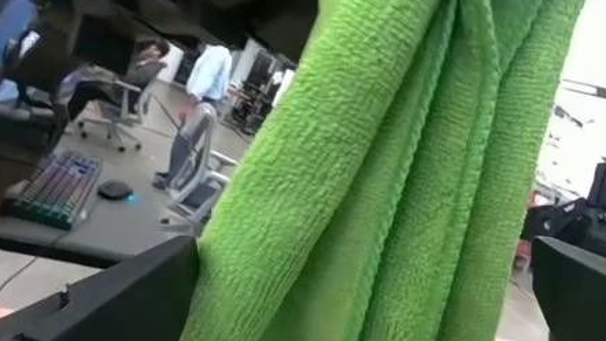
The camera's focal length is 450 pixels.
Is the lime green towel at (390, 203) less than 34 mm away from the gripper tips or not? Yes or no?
yes

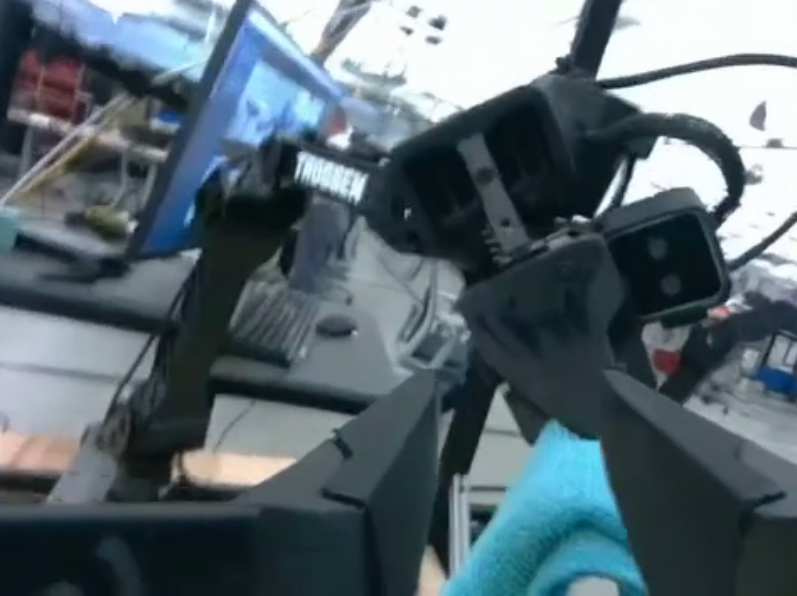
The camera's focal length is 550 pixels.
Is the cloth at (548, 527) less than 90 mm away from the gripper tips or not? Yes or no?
yes

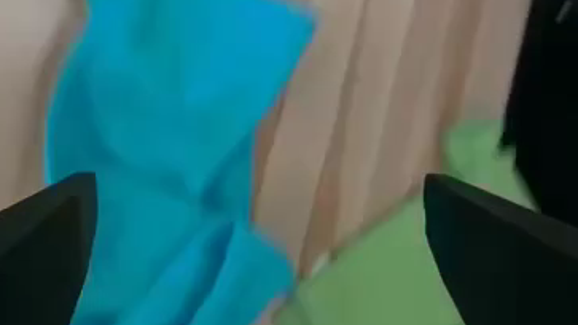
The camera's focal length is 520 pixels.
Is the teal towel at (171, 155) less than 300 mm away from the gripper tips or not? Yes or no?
yes

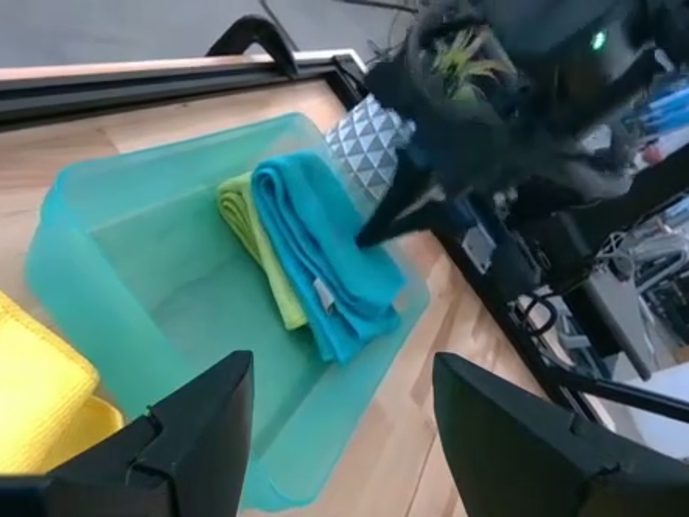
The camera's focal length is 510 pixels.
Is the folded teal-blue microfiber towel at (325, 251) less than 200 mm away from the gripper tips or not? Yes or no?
no

